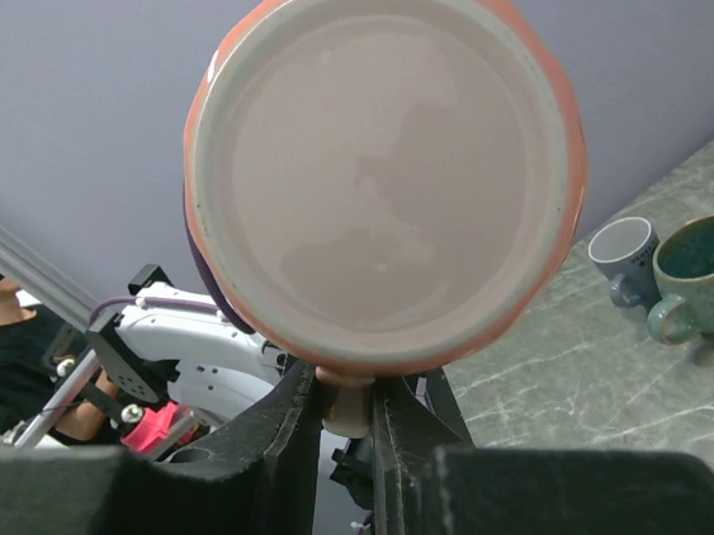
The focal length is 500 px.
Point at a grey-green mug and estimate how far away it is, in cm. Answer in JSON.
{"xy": [708, 263], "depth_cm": 50.0}
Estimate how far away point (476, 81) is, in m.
0.083
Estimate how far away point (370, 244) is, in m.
0.090
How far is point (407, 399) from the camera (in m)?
0.102
